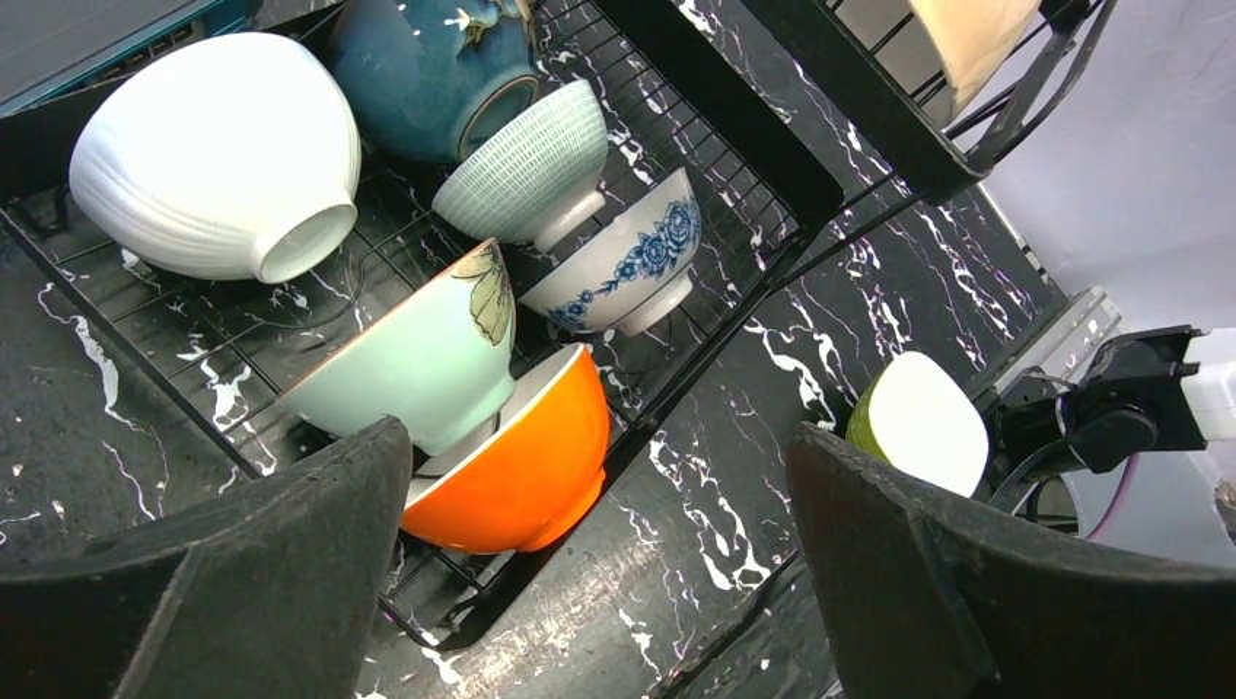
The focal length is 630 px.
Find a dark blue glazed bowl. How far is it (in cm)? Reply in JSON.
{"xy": [430, 57], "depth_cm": 29.9}
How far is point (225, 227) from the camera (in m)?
0.251
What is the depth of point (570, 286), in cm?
31.3
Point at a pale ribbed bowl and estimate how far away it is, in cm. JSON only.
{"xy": [216, 153], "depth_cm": 23.9}
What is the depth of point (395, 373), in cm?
24.0
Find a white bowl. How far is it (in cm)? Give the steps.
Position in the image: (620, 283)
Opposite edges: (565, 329), (700, 217)
Apparent size = √((700 - 565)² + (329 - 217)²) = 175 px
True size ≈ 9.2 cm
Depth = focal length · true size / apparent size = 630 · 9.2 / 175 = 33.1 cm
